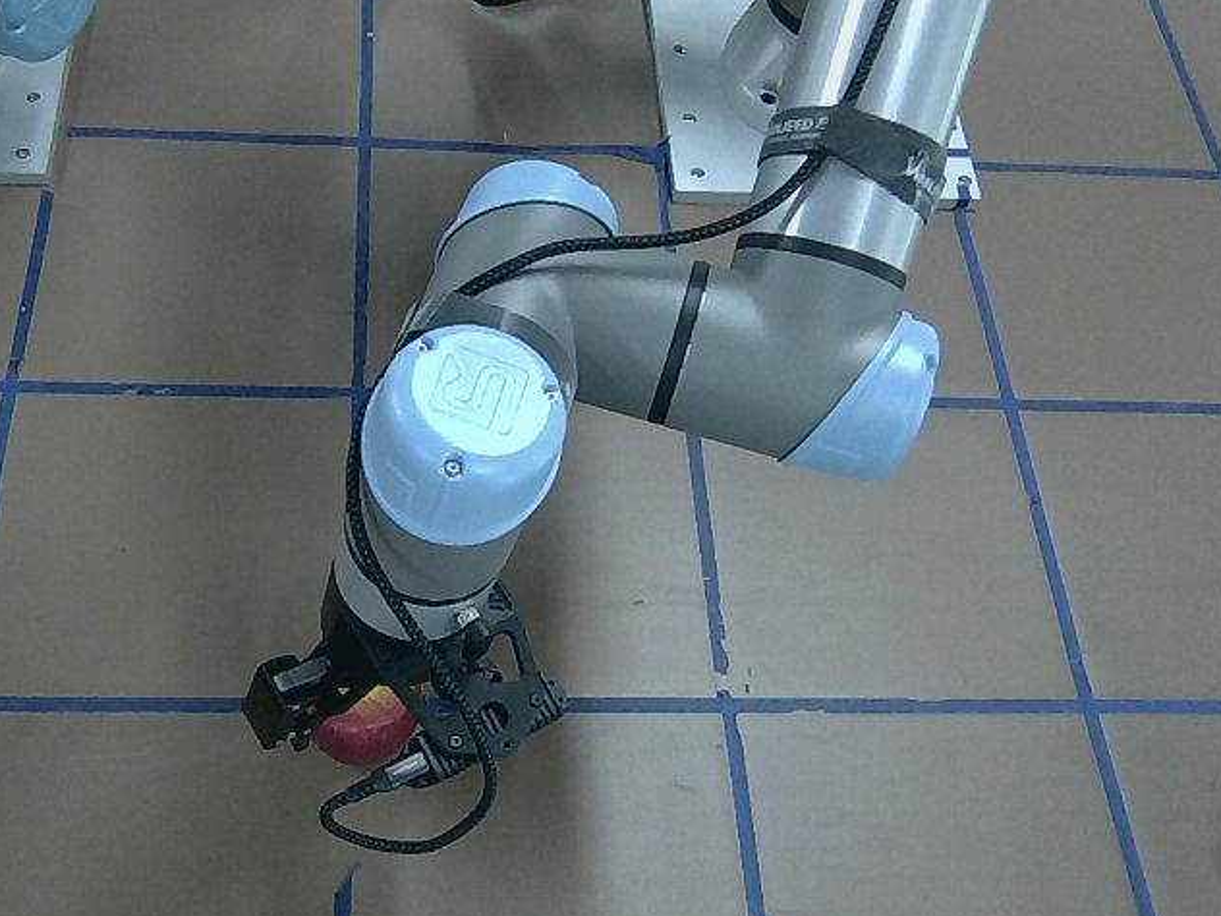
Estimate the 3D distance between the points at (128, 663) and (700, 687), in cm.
36.8
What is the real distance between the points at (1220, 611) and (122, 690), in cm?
73.3
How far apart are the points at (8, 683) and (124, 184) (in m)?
0.418
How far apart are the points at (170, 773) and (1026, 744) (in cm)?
54.1
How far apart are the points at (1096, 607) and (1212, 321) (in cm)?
29.0
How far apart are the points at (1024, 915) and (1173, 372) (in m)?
0.450
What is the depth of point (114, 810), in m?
0.813
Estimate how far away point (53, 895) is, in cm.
79.0
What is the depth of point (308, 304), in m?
1.003
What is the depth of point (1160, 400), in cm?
99.7
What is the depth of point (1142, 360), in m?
1.020
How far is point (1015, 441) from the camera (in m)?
0.980
